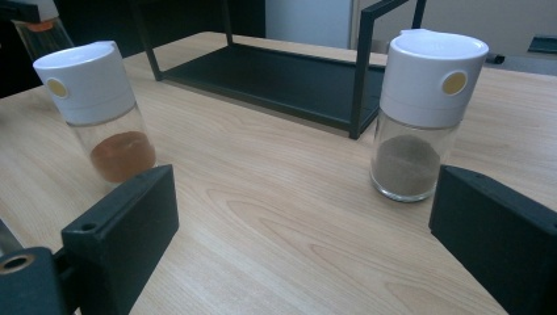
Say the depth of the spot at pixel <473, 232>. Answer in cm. 7.9 cm, roughly.
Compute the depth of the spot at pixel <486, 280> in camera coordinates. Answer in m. 0.075 m from the camera.
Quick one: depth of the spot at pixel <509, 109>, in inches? That's 14.4 in.
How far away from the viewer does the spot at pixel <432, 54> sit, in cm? That's 17.6 cm.
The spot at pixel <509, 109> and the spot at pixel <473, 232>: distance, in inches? I'd say 15.2 in.
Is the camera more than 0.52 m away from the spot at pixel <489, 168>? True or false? False
